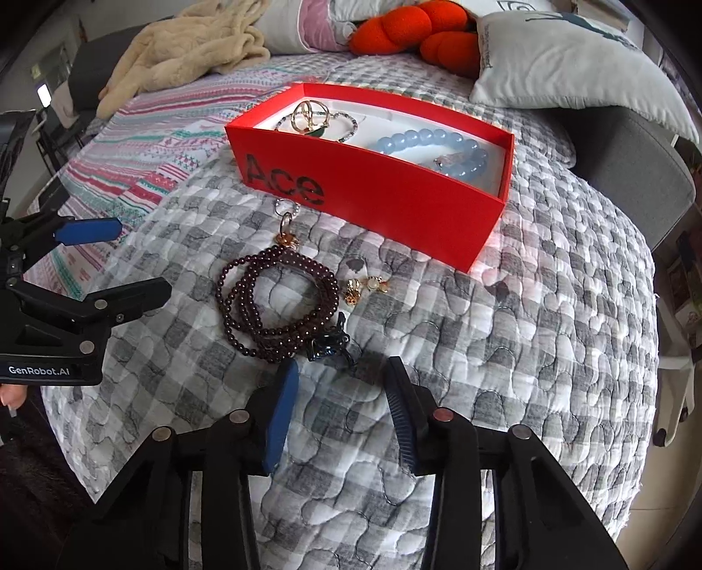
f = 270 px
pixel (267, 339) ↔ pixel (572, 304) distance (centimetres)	19
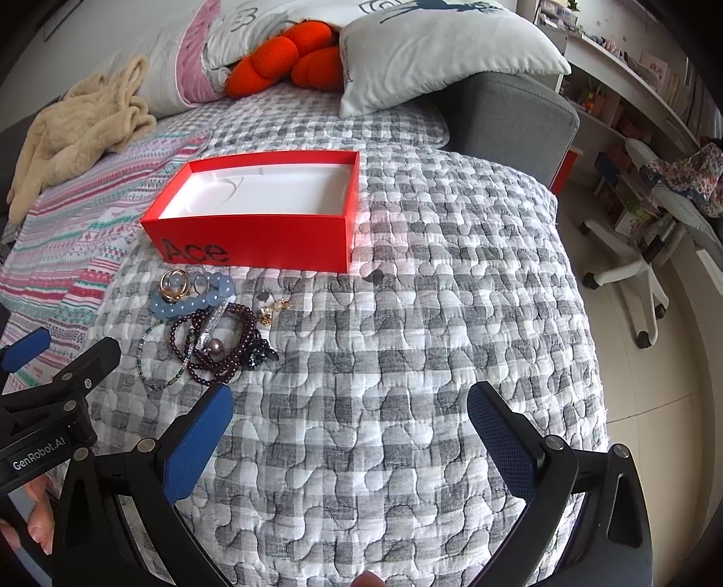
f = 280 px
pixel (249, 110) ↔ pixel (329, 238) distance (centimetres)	52
